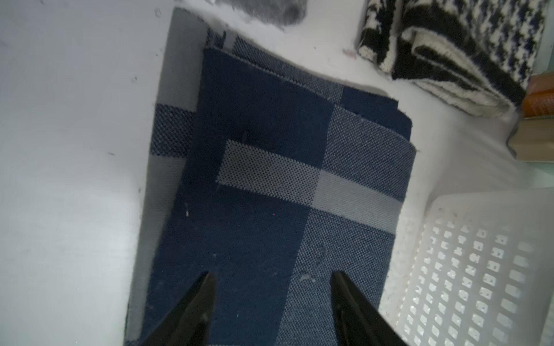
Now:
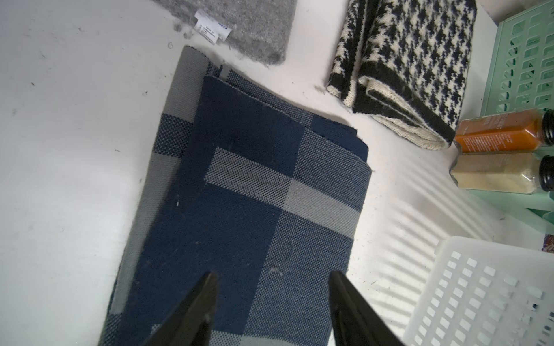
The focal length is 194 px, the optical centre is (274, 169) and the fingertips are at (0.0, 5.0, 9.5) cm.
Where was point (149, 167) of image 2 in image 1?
[148, 173]
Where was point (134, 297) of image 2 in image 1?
[149, 322]
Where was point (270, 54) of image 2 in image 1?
[287, 9]
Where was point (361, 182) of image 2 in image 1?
[405, 166]
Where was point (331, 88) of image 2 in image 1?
[363, 50]
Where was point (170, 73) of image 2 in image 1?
[160, 49]
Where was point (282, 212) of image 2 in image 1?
[311, 211]
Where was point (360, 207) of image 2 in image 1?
[403, 196]
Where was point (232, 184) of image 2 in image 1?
[250, 183]
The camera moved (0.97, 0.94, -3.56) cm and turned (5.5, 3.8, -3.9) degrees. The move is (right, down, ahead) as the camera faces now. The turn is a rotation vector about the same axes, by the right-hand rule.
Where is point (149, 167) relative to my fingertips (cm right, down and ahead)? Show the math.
Same point in image 1: (148, 173)
Lens distortion: small
With the camera's turn undone = (148, 173) rotated by (-5.5, -3.8, 3.9) degrees = (128, 183)
Disparity in x = 128 - 149 = -21 px
Pixels from centre = 128 - 274 = -146 px
Depth = (focal length * move right - pixels from centre * move ahead) / disparity = (194 * 0.97 - (-146) * (-3.56)) / (-21) = (188.18 - 519.76) / (-21) = -331.58 / (-21) = 15.8 cm
Right of the camera = (x - centre x) * depth / focal length = (149 - 274) * 15.8 / 194 = -10.2 cm
Down from the camera = (y - centre y) * depth / focal length = (167 - 169) * 15.8 / 194 = -0.2 cm
Offset = (right, down, depth) - fingertips = (-10.2, -0.2, 15.8) - (0.0, 5.0, 9.5) = (-10.2, -5.2, 6.3) cm
Would the fingertips close on that exact spot? no
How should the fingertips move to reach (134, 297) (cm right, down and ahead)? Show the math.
Same point in image 1: (149, 322)
Lens distortion: small
With the camera's turn undone = (149, 322) rotated by (-5.5, -3.8, 3.9) degrees = (105, 353)
Disparity in y = 353 - 297 = 56 px
Pixels from centre = 353 - 169 = 184 px
Depth = (focal length * move down - pixels from centre * move ahead) / disparity = (194 * 0.94 - 184 * (-3.56)) / 56 = (182.36 - (-655.04)) / 56 = 837.4 / 56 = 15.0 cm
Right of the camera ≈ -10.9 cm
Down from the camera ≈ 9.4 cm
Offset = (right, down, depth) - fingertips = (-10.9, 9.4, 15.0) - (0.0, 5.0, 9.5) = (-10.9, 4.4, 5.5) cm
Would the fingertips close on that exact spot? no
